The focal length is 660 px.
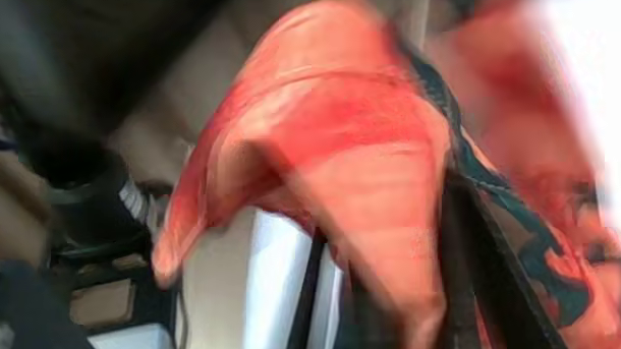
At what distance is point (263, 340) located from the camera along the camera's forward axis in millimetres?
585

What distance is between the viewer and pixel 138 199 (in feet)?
2.339

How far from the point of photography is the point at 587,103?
580mm

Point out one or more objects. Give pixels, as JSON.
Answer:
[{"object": "floral shirt", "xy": [345, 132]}]

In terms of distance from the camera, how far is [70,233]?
2.286ft

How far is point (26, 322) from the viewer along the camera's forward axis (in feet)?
1.179

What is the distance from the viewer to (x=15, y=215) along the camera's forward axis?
1.704 m

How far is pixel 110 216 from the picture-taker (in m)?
0.685

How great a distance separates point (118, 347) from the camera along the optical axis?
596 millimetres
